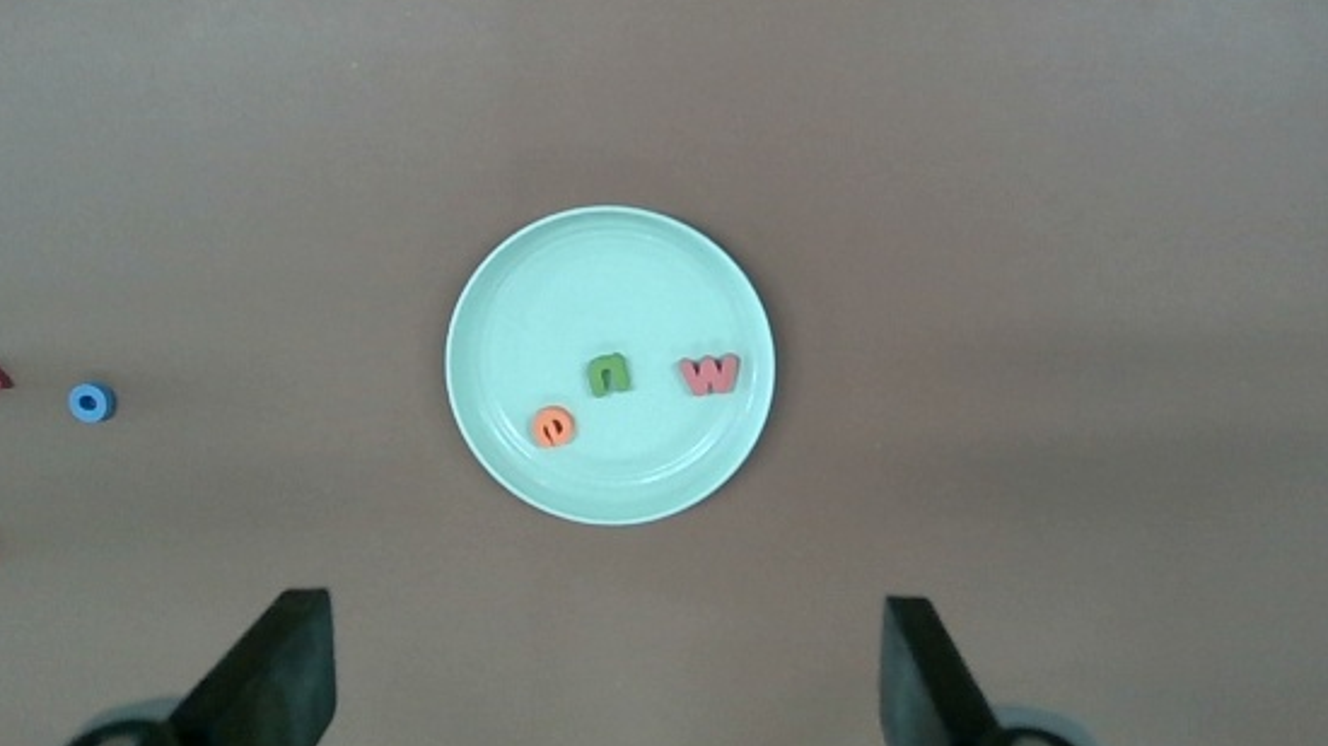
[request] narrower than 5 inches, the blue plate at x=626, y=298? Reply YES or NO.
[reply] NO
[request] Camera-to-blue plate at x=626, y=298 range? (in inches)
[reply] roughly 22.6 inches
